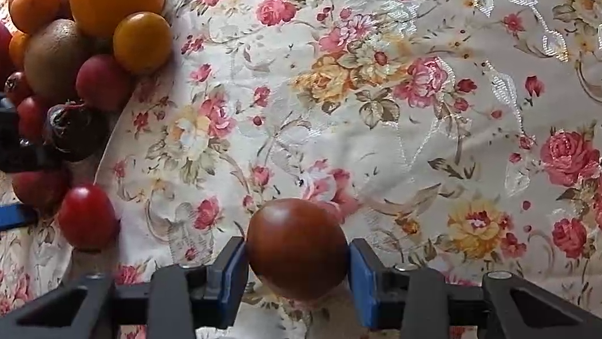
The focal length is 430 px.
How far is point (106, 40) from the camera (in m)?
0.253
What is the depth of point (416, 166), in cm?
17.4
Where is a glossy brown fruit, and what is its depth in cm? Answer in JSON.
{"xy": [297, 247], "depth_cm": 12.5}
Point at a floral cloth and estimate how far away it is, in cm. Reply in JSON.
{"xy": [462, 26], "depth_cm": 19.0}
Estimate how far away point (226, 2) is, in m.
0.250
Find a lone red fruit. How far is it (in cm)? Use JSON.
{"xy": [87, 215], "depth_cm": 20.5}
